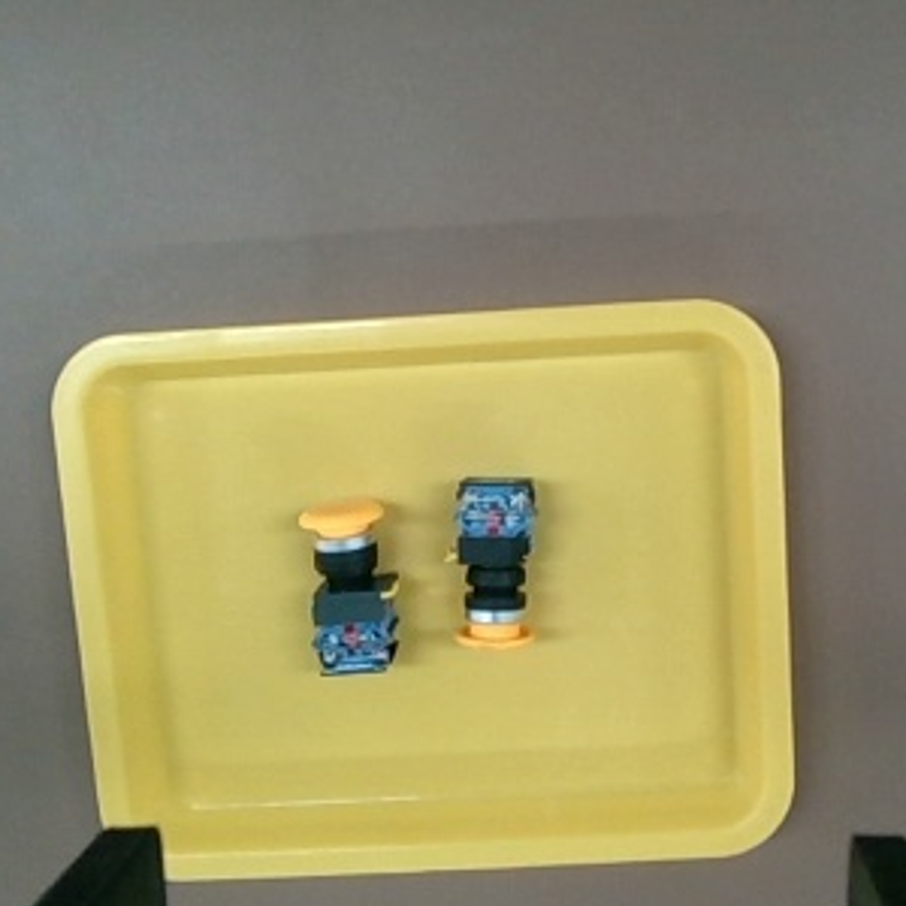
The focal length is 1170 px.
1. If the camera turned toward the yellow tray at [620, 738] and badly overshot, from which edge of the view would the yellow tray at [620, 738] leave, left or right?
left
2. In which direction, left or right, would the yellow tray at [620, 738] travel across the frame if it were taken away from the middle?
right
